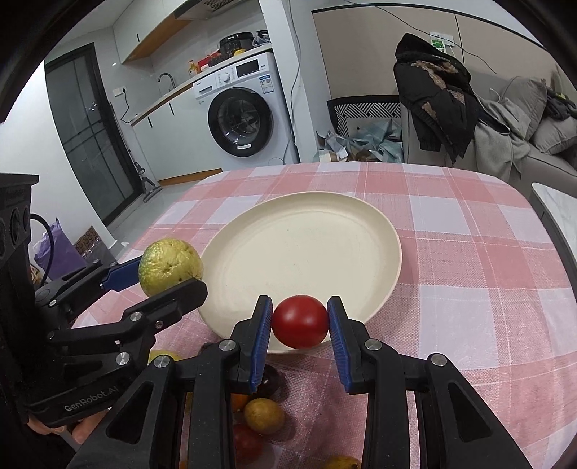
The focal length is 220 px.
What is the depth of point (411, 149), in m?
0.968
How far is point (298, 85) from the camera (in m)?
1.162
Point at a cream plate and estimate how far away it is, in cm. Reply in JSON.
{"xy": [325, 235], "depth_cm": 24.2}
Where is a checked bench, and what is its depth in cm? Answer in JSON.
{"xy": [469, 271], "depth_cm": 16.4}
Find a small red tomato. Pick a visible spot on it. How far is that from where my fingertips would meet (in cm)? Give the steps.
Where the fingertips would meet: pixel (299, 309), depth ≈ 12.9 cm
Small red tomato: pixel (300, 321), depth ≈ 10.4 cm
Ahead = object depth − fingertip depth = 10.4 − 12.9 = -2.5 cm
Right of the fingertips ≈ 0.0 cm
Down from the fingertips ≈ -0.1 cm
Straight-line distance = √(ahead² + right² + down²) = √((-2.5)² + 0.0² + (-0.1)²) = 2.5 cm
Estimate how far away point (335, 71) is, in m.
1.680
